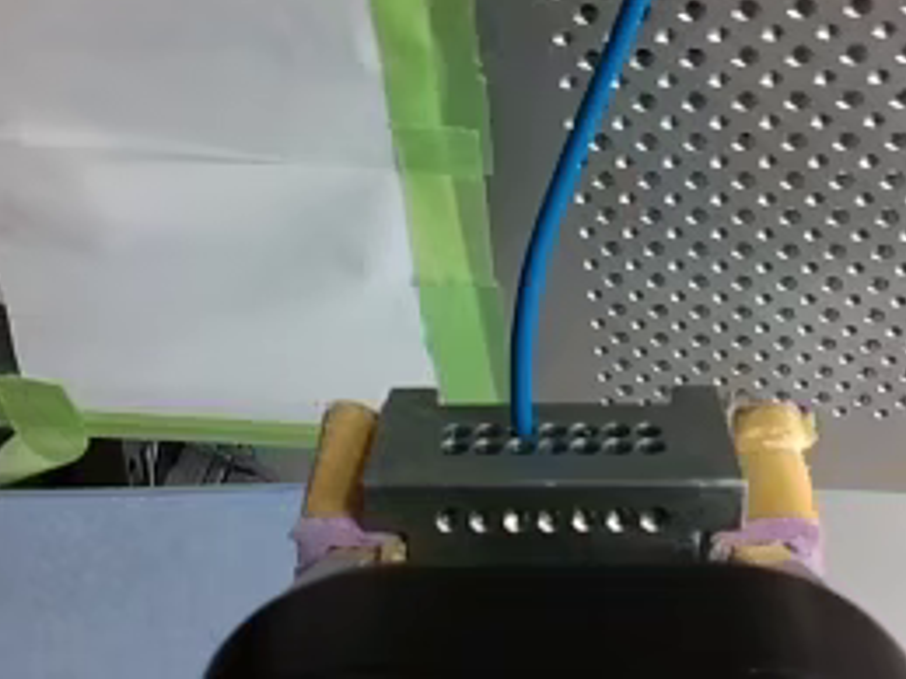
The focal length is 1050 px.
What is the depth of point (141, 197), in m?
0.519
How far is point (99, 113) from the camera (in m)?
0.489
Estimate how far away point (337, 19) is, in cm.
42.1
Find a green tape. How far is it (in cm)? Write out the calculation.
Pixel: (446, 176)
Edge pixels: (394, 124), (488, 113)
Size in the image = √((488 - 394)² + (124 - 113)²) = 95 px
Actual size ≈ 4.2 cm
Distance from the camera = focal length × actual size / size in the image = 1050 × 4.2 / 95 = 46.4 cm
